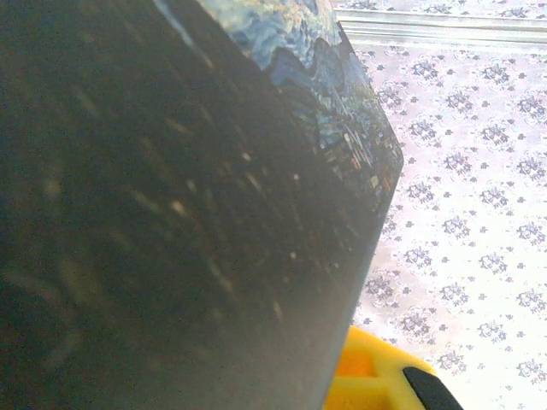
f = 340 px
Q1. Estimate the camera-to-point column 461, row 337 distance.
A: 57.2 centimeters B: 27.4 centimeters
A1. A

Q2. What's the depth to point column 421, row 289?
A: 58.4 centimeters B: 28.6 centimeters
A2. A

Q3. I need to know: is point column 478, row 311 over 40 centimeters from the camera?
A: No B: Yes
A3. B

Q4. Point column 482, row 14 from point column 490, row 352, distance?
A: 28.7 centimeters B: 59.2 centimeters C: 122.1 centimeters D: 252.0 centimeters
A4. B

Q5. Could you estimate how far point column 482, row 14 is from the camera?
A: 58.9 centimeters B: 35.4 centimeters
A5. A

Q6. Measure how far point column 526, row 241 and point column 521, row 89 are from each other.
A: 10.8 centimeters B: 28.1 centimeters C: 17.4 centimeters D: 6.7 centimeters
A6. B

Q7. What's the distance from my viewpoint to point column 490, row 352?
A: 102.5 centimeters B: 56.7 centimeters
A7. B

